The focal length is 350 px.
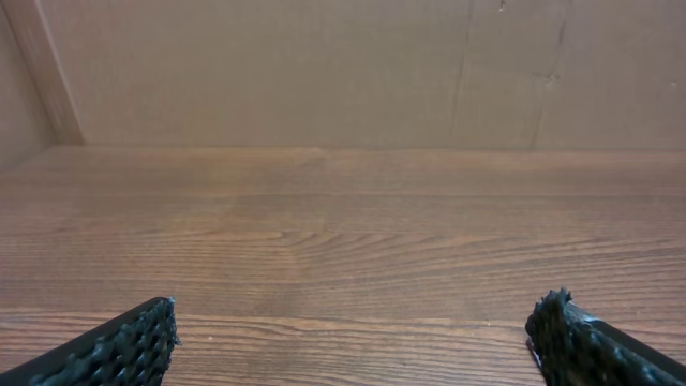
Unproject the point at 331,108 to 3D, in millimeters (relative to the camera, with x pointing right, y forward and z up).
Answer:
(-21, 595, 145)

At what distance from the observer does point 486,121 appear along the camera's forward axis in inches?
23.54

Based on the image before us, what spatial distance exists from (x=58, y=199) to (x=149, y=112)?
209mm

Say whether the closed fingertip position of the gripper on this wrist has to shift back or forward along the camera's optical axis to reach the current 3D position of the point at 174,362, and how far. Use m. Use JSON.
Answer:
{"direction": "forward", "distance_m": 0.170}

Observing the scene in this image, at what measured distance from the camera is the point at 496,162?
566 mm

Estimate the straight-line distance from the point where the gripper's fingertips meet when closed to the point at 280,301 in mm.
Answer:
238

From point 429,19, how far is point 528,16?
149mm

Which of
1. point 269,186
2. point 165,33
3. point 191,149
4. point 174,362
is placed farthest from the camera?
point 191,149

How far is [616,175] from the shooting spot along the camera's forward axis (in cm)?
52.6

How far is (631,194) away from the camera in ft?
1.56

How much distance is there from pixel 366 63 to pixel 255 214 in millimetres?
302

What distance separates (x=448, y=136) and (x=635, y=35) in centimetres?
30.8

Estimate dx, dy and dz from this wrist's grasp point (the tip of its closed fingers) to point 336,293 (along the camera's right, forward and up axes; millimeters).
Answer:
(-7, 231, -59)

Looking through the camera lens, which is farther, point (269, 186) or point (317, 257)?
point (269, 186)

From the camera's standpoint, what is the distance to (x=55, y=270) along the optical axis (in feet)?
1.16

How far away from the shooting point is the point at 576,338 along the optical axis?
0.253 ft

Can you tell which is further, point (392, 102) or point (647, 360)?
point (392, 102)

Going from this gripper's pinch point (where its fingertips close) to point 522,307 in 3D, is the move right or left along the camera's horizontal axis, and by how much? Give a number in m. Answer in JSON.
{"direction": "right", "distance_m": 0.161}

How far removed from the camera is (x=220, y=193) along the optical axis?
1.593 ft

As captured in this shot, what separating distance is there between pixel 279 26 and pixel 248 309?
427 millimetres

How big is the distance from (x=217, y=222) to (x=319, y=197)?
13.5cm

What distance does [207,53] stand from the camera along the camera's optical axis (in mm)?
558

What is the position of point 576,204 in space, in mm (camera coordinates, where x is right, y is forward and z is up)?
(306, 455, -14)

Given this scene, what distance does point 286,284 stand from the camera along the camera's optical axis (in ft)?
1.10

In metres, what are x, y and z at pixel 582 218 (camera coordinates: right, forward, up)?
(0.296, 0.428, -0.030)

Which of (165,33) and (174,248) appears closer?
(174,248)

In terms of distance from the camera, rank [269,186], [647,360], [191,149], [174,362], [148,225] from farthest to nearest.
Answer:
[191,149] > [269,186] > [148,225] > [174,362] > [647,360]
